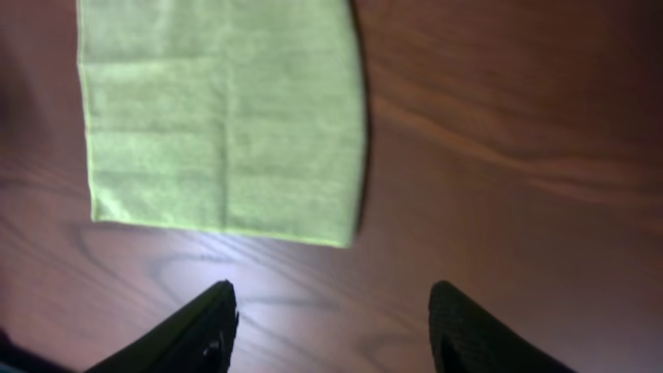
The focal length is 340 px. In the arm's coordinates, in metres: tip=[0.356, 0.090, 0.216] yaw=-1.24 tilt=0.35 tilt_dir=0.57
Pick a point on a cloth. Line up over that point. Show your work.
Cloth: pixel (222, 78)
Going straight down, the gripper lands at: (351, 200)
Gap right in the image ≈ -0.122 m
Gap up in the image ≈ 0.116 m
Image right, in the arm's axes = (cos(yaw), sin(yaw)) = (cos(-1.24), sin(-1.24)) = (0.325, -0.946)
Image up, in the arm's axes = (-sin(yaw), cos(yaw)) = (0.946, 0.325)
Move = gap right × image right + gap up × image up = -0.122 × (0.325, -0.946) + 0.116 × (0.946, 0.325) = (0.070, 0.153) m
Target = tip + move = (0.356, 0.090) + (0.070, 0.153) = (0.426, 0.243) m
Length of the move = √(0.070² + 0.153²) = 0.168 m
Already lined up (within 0.02 m)? 0.168 ≥ 0.02, so no
